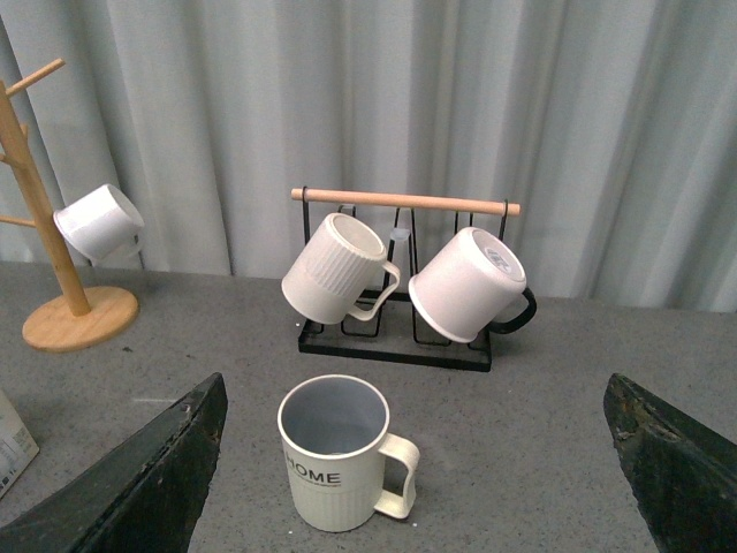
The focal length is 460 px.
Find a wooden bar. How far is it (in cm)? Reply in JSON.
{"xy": [334, 196], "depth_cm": 51.1}
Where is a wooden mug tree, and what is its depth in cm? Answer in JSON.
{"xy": [83, 317], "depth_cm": 58.7}
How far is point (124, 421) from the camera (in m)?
0.455
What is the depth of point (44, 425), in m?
0.448
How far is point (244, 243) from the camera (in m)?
0.698
